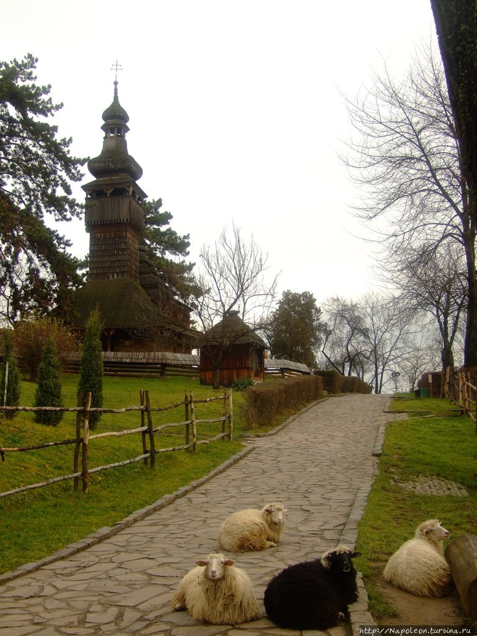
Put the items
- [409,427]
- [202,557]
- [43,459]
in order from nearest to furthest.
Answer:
[202,557] < [43,459] < [409,427]

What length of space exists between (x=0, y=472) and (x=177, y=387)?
1871cm

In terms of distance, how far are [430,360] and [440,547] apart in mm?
61244

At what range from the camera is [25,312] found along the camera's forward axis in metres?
25.1

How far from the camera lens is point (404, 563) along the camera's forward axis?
5078 millimetres

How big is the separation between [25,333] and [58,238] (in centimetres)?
458

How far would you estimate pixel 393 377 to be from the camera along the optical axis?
6219cm

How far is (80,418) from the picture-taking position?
31.1 feet

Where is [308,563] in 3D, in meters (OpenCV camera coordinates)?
(0.58, 2.05, 4.64)

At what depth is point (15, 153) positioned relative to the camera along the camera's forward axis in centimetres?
2325

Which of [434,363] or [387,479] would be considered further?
[434,363]

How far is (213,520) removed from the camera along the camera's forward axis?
316 inches

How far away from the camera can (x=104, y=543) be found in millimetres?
7035

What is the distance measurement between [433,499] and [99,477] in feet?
19.2

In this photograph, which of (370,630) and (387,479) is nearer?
(370,630)

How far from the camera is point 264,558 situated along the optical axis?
20.2 ft

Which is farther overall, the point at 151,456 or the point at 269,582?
the point at 151,456

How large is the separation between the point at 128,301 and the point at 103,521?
28.0 m

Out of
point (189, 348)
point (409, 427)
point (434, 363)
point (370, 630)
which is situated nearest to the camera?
point (370, 630)

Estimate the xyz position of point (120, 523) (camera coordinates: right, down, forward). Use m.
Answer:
(-1.65, 2.89, 7.77)

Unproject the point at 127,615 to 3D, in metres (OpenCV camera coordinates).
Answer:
(-0.93, 2.47, 4.60)

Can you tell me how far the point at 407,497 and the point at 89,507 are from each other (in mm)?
5242

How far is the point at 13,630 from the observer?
4352 mm
